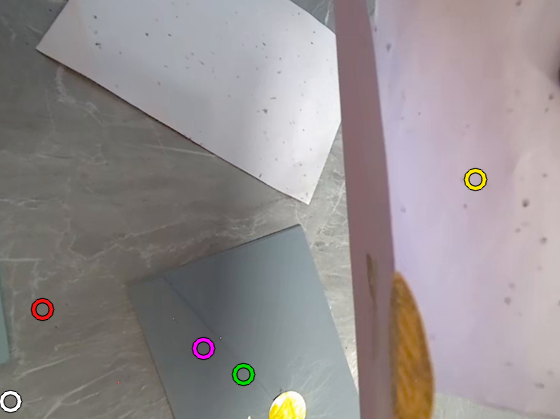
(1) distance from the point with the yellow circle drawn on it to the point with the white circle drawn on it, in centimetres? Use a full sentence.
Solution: The actual distance between the point with the yellow circle drawn on it and the point with the white circle drawn on it is close to 24.1 cm.
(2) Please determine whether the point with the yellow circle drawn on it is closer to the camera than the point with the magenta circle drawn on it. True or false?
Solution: True
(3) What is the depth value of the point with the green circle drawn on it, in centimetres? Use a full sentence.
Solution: The range from the camera to the point with the green circle drawn on it is 27.5 cm.
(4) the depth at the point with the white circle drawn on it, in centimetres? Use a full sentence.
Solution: Along the camera's viewing axis, the point with the white circle drawn on it is 24.1 cm out.
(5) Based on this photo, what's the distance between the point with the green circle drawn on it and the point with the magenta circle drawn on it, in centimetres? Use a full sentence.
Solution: The 3D distance between the point with the green circle drawn on it and the point with the magenta circle drawn on it comes to 2.9 cm.
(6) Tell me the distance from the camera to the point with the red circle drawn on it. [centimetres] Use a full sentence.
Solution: Relative to the camera, the point with the red circle drawn on it sits at a depth of 25.2 cm.
